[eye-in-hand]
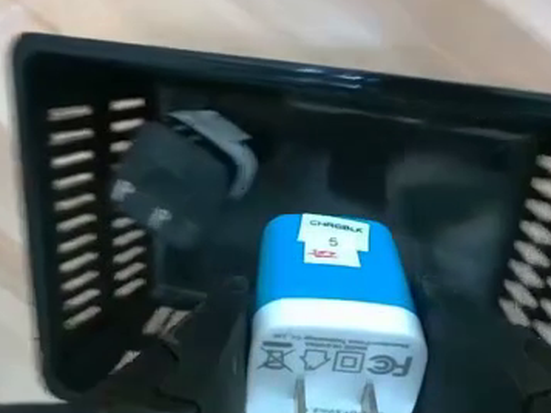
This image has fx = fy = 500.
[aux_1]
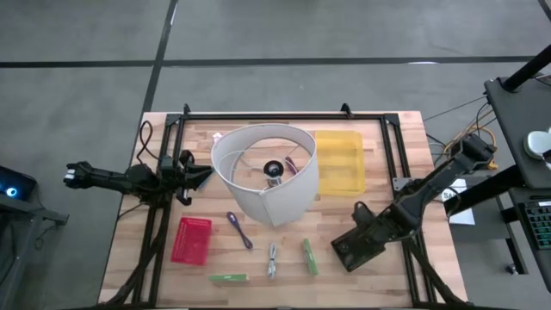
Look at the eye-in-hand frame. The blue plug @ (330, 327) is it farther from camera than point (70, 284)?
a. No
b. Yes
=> a
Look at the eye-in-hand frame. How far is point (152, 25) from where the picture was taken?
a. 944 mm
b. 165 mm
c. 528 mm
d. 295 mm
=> b
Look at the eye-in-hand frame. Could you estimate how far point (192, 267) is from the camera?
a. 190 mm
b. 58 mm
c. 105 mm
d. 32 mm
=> a
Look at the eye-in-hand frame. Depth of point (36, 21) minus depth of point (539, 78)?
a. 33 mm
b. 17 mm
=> a
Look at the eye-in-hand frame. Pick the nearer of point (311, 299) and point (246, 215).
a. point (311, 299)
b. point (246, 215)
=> a
